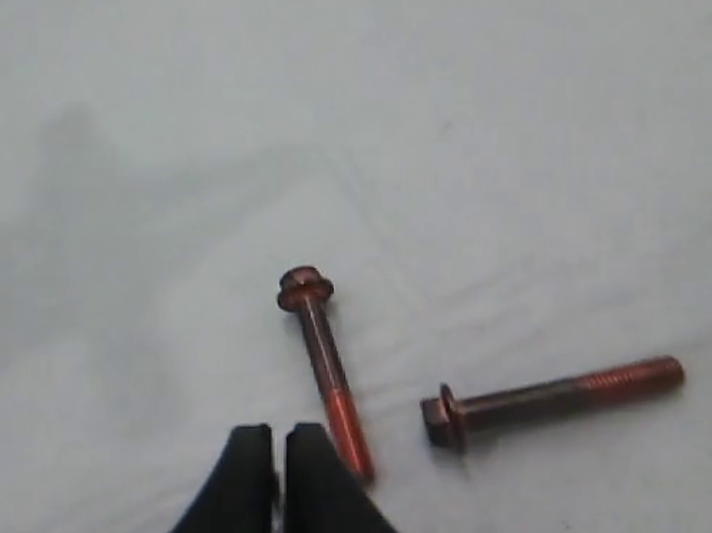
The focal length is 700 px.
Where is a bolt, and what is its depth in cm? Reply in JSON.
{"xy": [450, 419], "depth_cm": 20.0}
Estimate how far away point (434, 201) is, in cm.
24.7
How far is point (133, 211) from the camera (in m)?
0.287
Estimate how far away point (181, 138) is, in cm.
30.0
